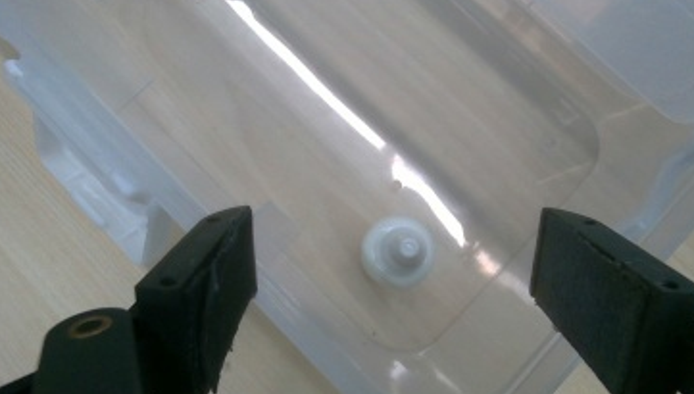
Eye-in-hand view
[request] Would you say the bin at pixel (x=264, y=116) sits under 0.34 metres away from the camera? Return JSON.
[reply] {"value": true}
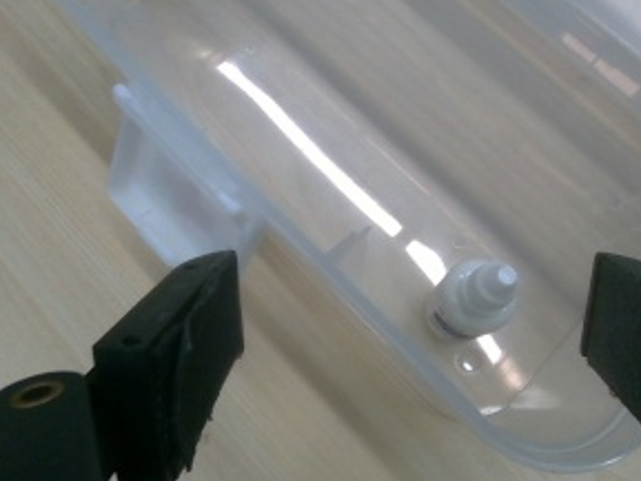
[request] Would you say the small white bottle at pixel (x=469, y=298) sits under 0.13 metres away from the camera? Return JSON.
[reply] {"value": false}
